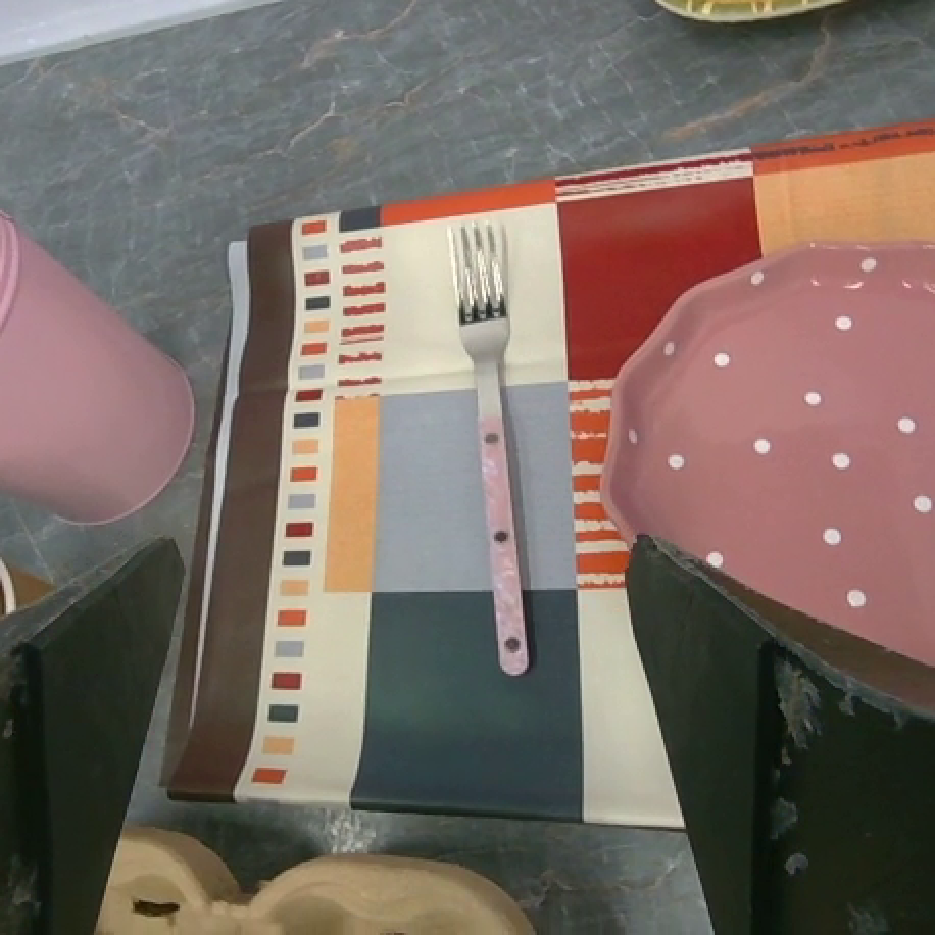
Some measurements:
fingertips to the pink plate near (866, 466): 24.7 cm
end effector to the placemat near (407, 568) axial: 11.2 cm
